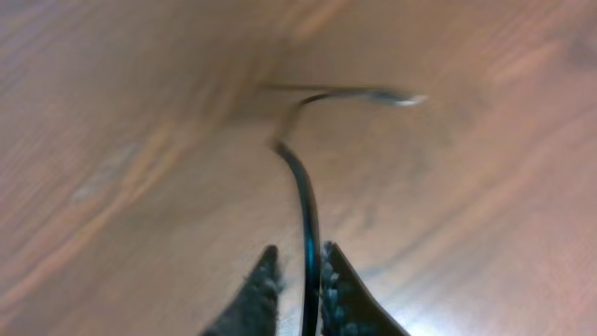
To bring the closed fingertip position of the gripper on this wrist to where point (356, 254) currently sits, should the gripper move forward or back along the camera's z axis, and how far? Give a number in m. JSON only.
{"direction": "forward", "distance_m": 0.185}

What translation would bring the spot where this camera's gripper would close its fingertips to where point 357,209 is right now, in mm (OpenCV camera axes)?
(59, 6, 191)

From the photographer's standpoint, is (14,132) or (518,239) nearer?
(518,239)

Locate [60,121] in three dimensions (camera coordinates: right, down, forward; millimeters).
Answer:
(-248, -47, 316)

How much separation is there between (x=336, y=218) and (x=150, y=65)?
0.25 meters

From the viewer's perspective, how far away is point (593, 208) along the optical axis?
0.900 ft

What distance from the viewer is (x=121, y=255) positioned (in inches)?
11.51

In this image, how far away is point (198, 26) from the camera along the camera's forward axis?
323 mm

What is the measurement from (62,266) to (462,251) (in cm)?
38.2

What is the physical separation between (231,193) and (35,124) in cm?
22.5

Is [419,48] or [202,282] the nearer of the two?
[202,282]

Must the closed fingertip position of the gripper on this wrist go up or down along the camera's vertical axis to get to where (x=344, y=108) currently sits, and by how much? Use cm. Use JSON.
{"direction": "up", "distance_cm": 9.2}

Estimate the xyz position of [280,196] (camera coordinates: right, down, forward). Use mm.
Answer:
(-15, 29, 292)

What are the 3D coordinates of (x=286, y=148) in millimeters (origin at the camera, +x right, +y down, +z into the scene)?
(-9, -17, 298)

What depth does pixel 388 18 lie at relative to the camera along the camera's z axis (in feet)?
1.02

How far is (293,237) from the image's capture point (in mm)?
286

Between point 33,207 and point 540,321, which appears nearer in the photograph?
point 540,321

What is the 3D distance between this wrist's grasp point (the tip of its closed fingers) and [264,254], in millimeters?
198

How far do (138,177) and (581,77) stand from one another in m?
0.45

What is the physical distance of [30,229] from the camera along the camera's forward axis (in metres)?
0.30

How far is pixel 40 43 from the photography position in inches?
12.99

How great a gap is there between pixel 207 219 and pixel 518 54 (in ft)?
1.14

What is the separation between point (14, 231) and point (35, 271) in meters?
0.05

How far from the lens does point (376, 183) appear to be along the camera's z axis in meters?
0.29

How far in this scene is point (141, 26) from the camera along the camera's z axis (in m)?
0.33
